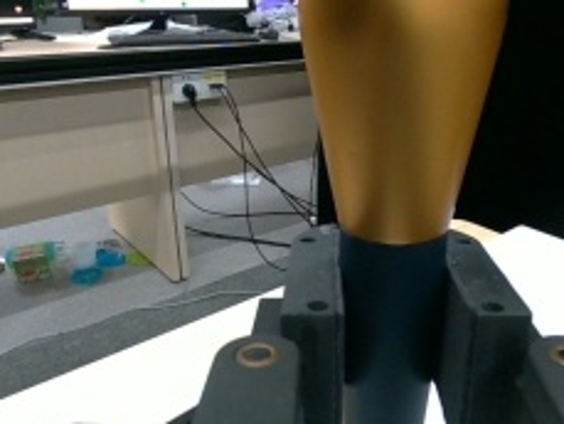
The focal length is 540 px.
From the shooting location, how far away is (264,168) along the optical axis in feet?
6.120

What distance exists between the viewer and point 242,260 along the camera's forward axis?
6.626ft

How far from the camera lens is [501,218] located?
1.296m

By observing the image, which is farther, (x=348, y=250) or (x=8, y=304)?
(x=8, y=304)

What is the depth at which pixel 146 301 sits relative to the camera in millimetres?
1774

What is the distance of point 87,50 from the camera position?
3.420ft

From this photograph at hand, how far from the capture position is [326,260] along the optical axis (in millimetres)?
95

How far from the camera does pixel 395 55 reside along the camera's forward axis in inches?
2.55

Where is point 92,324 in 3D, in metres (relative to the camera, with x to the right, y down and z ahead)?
(-0.568, 0.340, 1.668)

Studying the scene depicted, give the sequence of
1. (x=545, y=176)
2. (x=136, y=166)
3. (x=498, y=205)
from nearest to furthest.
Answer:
(x=545, y=176)
(x=498, y=205)
(x=136, y=166)

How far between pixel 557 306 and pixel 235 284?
1471mm

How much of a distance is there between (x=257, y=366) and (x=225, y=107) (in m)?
1.690

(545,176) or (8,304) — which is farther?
(8,304)

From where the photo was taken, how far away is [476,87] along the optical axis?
0.071 metres

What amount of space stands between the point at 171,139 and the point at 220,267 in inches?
21.30

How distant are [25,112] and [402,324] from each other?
1.509 meters

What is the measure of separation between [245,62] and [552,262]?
82.7cm

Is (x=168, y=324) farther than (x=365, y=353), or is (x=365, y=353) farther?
(x=168, y=324)

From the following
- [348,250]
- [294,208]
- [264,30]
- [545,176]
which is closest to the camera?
[348,250]

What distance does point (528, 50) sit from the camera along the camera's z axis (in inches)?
44.91

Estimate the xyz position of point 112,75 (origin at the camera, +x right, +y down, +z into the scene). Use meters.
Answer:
(-0.308, -0.250, 1.027)

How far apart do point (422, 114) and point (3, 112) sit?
59.41 inches

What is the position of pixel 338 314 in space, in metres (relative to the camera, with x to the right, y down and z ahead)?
(0.008, 0.015, 0.076)
